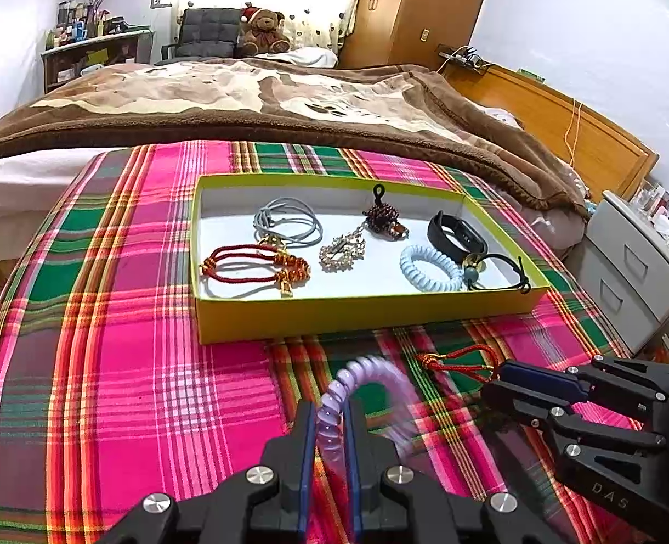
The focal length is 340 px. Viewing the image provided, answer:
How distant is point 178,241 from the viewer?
23.4 centimetres

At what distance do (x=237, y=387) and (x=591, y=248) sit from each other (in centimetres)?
107.9

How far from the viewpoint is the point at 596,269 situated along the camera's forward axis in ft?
2.643

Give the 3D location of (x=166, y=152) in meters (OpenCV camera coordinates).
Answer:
(-0.194, -0.147, 0.347)

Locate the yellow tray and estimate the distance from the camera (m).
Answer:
(366,318), 0.196 m

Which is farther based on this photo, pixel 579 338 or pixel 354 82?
pixel 354 82

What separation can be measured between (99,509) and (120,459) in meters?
0.027

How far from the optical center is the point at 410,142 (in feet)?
2.009

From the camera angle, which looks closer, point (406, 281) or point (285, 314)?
point (285, 314)

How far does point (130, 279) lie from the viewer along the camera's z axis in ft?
0.638

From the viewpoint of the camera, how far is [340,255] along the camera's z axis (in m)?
0.254

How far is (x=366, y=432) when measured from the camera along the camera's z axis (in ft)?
0.304

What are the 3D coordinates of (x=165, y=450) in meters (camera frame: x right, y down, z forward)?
(-0.077, 0.077, 0.122)

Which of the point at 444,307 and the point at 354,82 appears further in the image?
the point at 354,82

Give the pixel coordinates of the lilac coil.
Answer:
(377, 378)

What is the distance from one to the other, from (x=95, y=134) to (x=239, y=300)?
0.506 meters

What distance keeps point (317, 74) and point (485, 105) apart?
906 mm

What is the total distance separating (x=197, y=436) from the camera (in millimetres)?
132

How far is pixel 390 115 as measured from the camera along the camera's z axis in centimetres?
110.0
